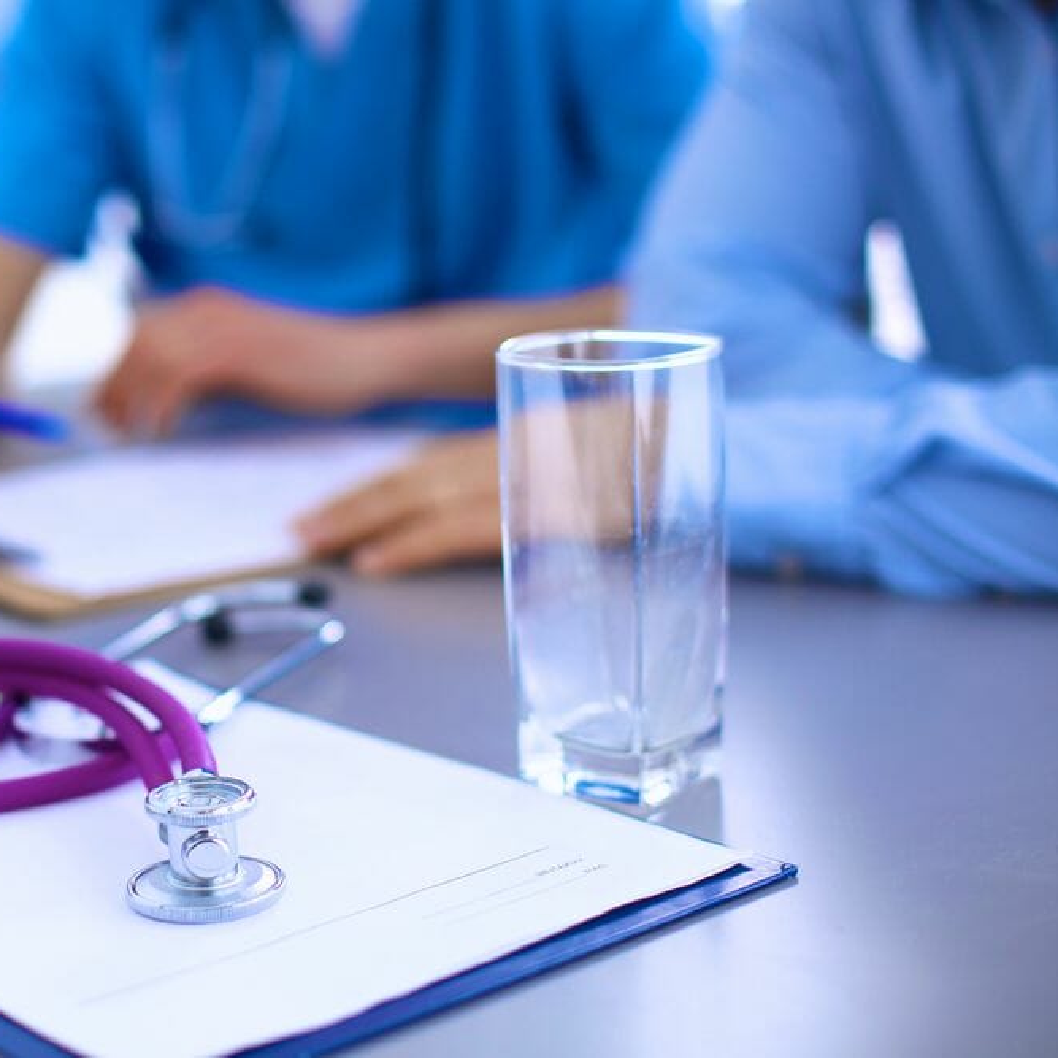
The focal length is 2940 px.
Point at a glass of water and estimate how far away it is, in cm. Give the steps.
Location: (616, 559)
Opposite edges: (606, 330), (625, 806)
Apparent size = √((625 - 606)² + (806 - 330)²) = 476 px
True size ≈ 14.0 cm
Depth = focal length × true size / apparent size = 2940 × 14.0 / 476 = 86.5 cm
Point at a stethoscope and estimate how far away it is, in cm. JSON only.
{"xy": [7, 714], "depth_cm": 90.5}
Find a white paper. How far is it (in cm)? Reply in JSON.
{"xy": [165, 506], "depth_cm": 127.8}
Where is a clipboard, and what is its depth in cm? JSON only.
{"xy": [51, 600], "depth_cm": 112.3}
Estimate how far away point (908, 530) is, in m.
1.07
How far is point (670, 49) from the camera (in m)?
1.55
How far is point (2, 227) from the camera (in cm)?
160.9
